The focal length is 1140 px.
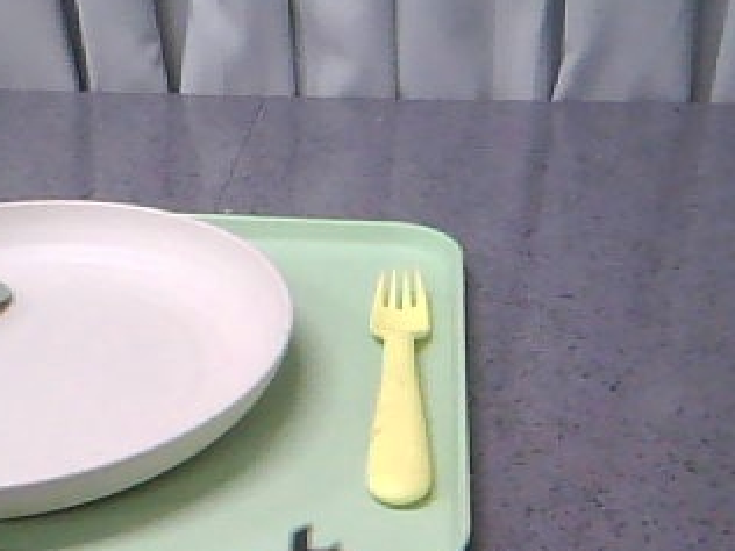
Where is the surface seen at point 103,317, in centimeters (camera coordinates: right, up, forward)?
(-11.7, -1.8, 49.9)

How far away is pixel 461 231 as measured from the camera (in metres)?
0.592

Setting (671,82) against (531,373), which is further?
(671,82)

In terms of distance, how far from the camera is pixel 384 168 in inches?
26.35

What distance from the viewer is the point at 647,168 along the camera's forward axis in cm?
67.0

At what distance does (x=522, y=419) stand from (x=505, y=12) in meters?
0.386

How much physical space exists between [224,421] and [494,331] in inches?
5.90

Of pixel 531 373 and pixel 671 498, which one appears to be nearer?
pixel 671 498

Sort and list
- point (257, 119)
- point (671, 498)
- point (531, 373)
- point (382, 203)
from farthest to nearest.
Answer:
point (257, 119), point (382, 203), point (531, 373), point (671, 498)

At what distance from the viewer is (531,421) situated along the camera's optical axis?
1.433 feet

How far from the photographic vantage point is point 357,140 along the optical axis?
2.322 ft

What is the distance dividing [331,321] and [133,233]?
109mm

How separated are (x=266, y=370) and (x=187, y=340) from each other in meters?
0.085

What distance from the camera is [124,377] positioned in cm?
45.6

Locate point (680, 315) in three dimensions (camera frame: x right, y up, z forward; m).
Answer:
(0.135, -0.018, 0.514)

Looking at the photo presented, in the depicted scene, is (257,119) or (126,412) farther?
(257,119)

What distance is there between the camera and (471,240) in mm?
581

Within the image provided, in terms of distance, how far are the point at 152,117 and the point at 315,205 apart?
0.583 ft

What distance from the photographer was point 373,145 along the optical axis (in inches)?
27.56

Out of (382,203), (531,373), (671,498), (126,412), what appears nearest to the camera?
(671,498)

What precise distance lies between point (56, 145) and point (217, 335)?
0.865 ft

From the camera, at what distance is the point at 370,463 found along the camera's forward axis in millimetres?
400

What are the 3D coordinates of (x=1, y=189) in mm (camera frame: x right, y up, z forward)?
(-206, 49, 633)
